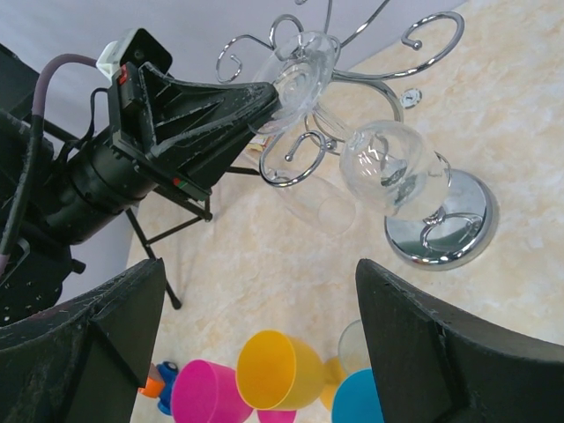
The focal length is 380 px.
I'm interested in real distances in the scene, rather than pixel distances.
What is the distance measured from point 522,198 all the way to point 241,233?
0.486 m

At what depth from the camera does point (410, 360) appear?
9.5 centimetres

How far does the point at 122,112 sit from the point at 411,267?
1.399ft

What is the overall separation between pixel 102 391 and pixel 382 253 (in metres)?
0.517

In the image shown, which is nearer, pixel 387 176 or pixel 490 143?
pixel 387 176

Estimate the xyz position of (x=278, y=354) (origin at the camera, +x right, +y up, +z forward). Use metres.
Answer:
(-0.004, -0.166, 0.439)

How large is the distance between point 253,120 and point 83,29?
667 mm

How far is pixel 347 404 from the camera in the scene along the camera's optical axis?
0.348m

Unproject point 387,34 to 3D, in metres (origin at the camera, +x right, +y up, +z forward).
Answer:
(0.200, 0.337, 0.733)

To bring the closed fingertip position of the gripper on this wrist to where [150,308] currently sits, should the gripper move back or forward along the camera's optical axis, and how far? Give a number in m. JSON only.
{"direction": "back", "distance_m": 0.020}

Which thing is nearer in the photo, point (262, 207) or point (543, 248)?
point (543, 248)

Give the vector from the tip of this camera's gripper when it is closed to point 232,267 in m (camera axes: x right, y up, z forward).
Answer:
(-0.090, -0.089, 0.604)

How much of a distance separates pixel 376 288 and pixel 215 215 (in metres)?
0.761

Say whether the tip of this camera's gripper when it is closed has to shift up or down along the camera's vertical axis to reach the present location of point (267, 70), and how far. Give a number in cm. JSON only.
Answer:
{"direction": "up", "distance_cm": 11.2}

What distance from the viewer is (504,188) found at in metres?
0.502

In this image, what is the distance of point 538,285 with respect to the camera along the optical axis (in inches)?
17.13

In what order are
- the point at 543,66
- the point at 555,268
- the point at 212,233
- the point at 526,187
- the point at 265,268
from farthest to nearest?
the point at 212,233 → the point at 265,268 → the point at 543,66 → the point at 526,187 → the point at 555,268

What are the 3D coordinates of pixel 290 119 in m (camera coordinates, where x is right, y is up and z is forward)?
(0.005, 0.056, 0.231)

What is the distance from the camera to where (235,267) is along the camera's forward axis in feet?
2.455

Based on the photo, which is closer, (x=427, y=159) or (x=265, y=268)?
(x=427, y=159)

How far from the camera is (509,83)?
561 mm

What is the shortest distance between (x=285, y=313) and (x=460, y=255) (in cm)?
28.4

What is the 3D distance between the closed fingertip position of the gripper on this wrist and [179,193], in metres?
0.134

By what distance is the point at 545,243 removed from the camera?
0.448 meters

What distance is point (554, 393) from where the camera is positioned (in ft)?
0.164

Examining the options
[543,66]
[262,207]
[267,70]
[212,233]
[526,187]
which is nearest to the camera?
[267,70]

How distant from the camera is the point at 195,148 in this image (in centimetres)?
23.7
